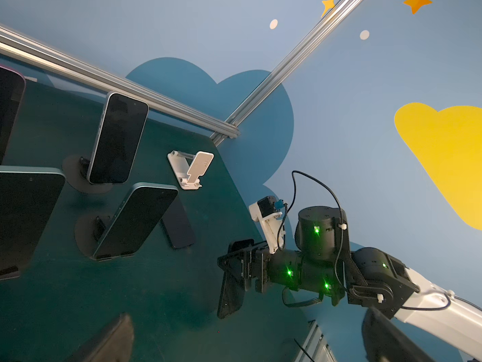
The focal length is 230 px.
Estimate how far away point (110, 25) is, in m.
0.434
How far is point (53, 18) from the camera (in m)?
0.384
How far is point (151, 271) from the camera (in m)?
0.412
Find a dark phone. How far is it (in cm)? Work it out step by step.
Location: (124, 117)
Opposite edges: (105, 183), (129, 97)
Span in pixels = sqrt((129 - 105)^2 + (183 - 97)^2) = 89 px
Physical span ≈ 14.0 cm
Depth = focal length * physical span / span in pixels = 230 * 14.0 / 89 = 36.2 cm
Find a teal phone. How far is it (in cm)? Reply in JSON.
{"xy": [149, 199], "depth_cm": 30.6}
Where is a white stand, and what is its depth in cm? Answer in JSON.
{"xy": [187, 173], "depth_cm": 61.9}
